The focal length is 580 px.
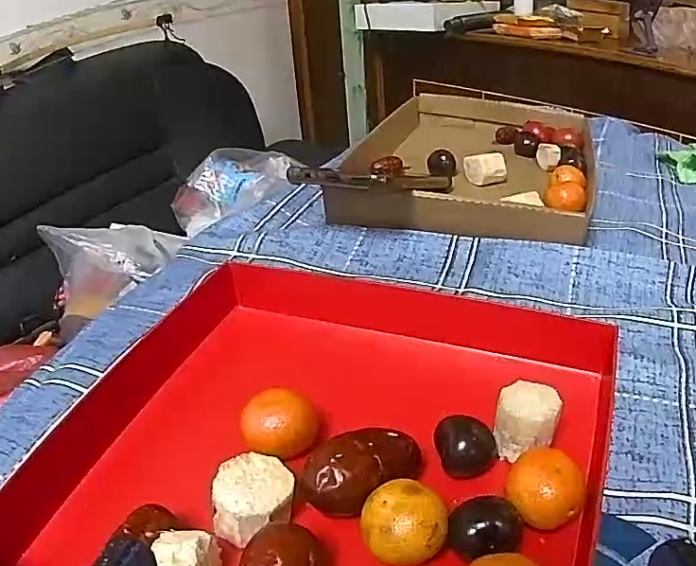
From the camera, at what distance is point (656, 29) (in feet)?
2.987

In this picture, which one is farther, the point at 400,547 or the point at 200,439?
the point at 200,439

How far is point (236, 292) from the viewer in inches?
14.46

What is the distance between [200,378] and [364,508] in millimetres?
144

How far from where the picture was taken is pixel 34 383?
0.321 m

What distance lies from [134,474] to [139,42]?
1.332 metres

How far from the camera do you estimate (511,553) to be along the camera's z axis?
6.95 inches

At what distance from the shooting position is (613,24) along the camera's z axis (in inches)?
37.10

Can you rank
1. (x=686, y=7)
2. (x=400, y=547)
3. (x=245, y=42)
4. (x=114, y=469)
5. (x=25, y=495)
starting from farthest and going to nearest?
(x=245, y=42) > (x=686, y=7) > (x=114, y=469) > (x=25, y=495) > (x=400, y=547)

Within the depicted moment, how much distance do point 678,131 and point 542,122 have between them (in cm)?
36.0

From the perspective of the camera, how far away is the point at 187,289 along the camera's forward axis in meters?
0.393

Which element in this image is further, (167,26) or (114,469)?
(167,26)

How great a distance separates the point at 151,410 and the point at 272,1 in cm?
157.9

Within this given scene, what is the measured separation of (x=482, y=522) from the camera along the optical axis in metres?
0.195

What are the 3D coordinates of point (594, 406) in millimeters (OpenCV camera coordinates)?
(123, 60, 268)

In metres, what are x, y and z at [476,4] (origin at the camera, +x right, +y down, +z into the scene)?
(0.242, -0.573, 1.065)

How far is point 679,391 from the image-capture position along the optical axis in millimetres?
273
